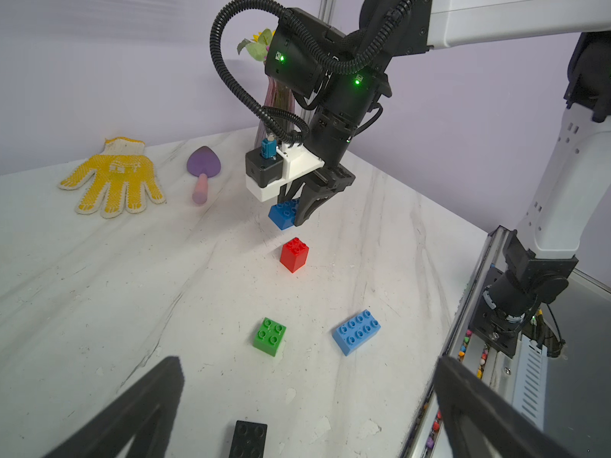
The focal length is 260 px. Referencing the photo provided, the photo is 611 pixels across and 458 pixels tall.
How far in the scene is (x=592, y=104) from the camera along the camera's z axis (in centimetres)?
26.6

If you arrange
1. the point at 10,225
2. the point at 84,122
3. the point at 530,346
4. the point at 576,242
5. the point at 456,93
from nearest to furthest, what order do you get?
1. the point at 576,242
2. the point at 10,225
3. the point at 530,346
4. the point at 84,122
5. the point at 456,93

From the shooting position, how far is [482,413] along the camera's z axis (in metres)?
0.07

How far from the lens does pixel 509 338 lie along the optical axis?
16.71 inches

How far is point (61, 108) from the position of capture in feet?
1.60

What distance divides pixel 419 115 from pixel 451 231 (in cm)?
32.6

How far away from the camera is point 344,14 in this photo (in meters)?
0.76

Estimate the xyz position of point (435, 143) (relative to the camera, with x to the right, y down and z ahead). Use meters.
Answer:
(0.375, -0.231, 0.724)

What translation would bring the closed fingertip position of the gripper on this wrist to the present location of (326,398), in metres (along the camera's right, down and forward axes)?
(0.023, 0.142, 0.216)

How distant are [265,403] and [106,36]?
0.64 metres

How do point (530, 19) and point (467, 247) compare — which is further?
point (467, 247)

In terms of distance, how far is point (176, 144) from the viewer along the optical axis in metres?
0.64

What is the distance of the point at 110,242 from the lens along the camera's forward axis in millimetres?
405

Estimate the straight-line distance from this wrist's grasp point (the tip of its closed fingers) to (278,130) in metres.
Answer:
0.23

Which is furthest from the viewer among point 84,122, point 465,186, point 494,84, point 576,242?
point 465,186

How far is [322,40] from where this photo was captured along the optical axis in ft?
0.88

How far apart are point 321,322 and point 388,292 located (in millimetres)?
141

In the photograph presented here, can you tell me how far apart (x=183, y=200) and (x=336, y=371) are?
0.40 m

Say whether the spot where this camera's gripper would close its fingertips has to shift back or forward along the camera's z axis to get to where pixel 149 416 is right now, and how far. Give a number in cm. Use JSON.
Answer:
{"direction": "back", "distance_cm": 1.9}

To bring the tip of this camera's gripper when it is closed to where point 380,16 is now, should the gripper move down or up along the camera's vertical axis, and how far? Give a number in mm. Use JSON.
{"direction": "up", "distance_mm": 237}

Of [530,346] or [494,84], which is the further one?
[494,84]

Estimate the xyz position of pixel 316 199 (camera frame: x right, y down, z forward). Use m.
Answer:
(0.016, -0.038, 0.348)

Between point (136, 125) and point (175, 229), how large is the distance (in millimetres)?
308

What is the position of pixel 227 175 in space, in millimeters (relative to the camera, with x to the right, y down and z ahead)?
(-180, -115, 597)

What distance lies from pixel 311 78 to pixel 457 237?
0.53m

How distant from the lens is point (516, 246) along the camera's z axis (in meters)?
0.39

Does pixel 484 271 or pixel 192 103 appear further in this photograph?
pixel 192 103
